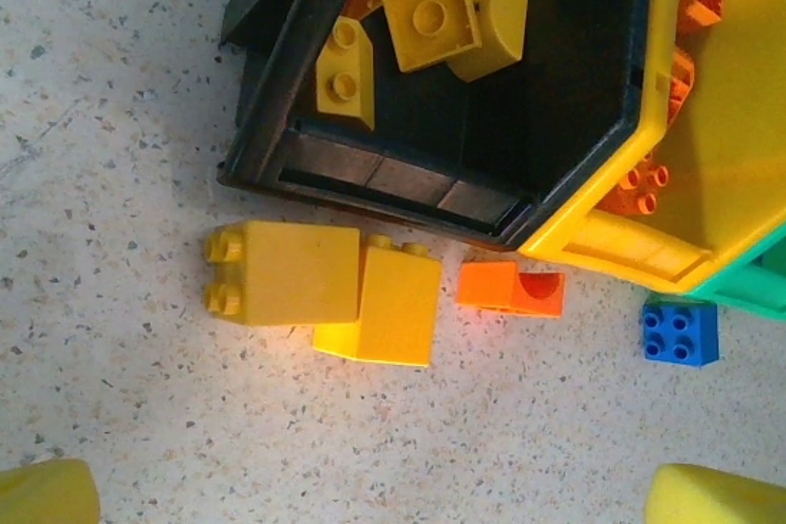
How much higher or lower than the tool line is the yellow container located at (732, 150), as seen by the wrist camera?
up 0.4 in
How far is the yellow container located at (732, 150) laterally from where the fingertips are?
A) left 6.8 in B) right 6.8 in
B) right 6.8 in
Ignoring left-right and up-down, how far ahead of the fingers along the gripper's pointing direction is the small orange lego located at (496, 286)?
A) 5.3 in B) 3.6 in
A) 5.3 in
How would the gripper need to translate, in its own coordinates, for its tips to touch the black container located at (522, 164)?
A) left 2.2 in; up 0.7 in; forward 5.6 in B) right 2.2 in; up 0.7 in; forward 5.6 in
B) right 2.2 in; up 0.7 in; forward 5.6 in
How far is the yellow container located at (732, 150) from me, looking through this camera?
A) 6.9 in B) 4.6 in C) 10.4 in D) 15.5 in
C) 10.4 in
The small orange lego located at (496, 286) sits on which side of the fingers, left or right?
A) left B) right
B) right
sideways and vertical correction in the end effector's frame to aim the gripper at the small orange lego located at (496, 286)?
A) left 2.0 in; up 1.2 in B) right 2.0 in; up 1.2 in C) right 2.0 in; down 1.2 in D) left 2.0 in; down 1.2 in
C) right 2.0 in; down 1.2 in
